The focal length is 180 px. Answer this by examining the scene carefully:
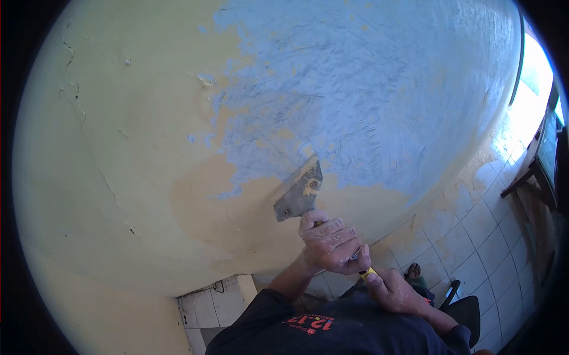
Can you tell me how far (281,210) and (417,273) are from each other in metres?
1.377

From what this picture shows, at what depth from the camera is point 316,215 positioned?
0.232m

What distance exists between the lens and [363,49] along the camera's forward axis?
146 mm

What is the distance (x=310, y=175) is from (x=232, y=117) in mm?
128

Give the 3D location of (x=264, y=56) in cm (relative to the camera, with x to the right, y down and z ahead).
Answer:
(-2.2, -9.7, 12.9)

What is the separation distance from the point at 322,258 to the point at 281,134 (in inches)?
6.43

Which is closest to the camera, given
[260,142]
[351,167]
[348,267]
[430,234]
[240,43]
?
[240,43]

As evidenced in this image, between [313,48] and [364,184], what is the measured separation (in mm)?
297

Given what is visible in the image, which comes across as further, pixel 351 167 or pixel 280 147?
pixel 351 167

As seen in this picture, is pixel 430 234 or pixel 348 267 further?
pixel 430 234

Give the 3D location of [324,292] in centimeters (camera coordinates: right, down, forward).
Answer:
(30.3, 108.5, 137.2)

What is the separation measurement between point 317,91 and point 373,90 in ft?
0.258

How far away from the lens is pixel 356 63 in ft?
0.518

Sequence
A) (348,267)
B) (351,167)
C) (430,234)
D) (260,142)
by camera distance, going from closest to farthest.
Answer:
(260,142) → (348,267) → (351,167) → (430,234)

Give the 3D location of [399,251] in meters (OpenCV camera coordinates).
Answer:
(0.856, 0.626, 1.156)

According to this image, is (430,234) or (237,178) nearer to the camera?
(237,178)

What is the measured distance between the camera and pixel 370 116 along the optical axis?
0.223 metres

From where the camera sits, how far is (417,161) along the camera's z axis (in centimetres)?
39.7

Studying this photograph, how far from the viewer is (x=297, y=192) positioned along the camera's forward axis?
250mm

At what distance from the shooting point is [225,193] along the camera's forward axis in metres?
0.235

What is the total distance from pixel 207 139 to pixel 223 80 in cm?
6.2

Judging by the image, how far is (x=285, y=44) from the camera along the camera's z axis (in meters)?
0.125

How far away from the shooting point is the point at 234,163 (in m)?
0.203
